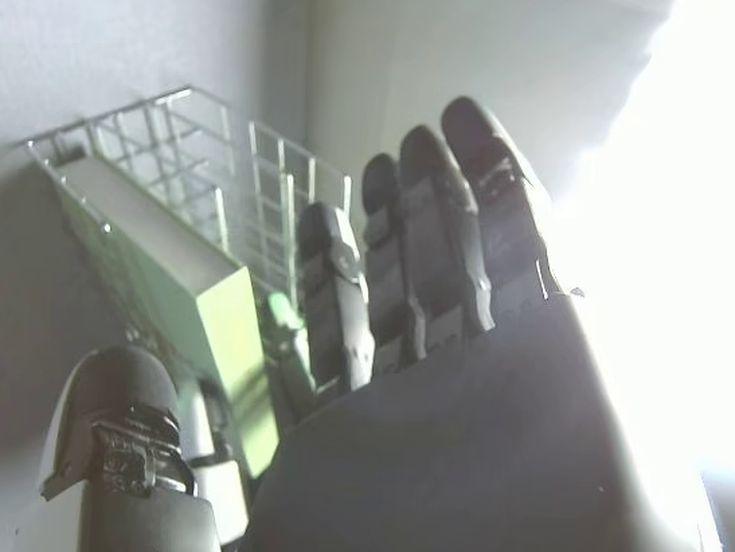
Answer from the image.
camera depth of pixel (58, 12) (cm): 24.0
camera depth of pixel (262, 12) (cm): 33.5
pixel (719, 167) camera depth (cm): 30.8
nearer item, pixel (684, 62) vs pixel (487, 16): pixel (684, 62)
